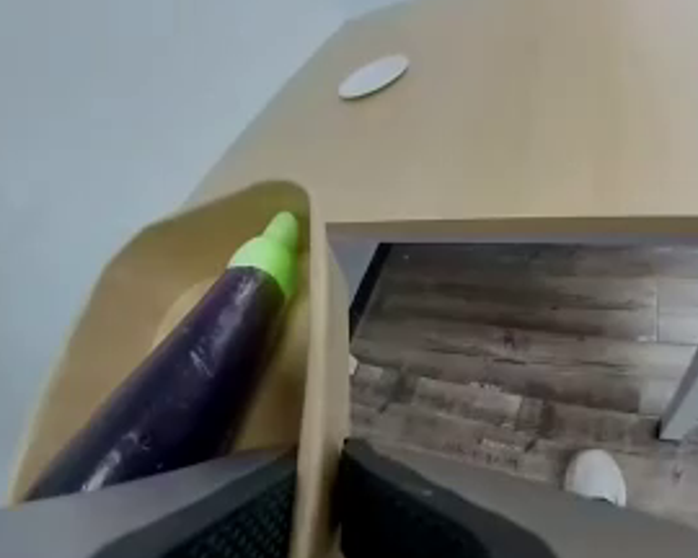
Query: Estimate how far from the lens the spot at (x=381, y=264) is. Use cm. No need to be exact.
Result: 142 cm from the camera.
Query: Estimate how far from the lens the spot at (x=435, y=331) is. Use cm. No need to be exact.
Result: 116 cm from the camera.
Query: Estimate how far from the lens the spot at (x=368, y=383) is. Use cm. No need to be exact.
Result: 116 cm from the camera.
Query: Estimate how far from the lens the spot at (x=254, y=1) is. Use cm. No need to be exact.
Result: 86 cm from the camera.
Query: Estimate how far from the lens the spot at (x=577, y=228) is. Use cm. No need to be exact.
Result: 33 cm from the camera.
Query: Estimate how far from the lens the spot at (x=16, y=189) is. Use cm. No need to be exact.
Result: 52 cm from the camera.
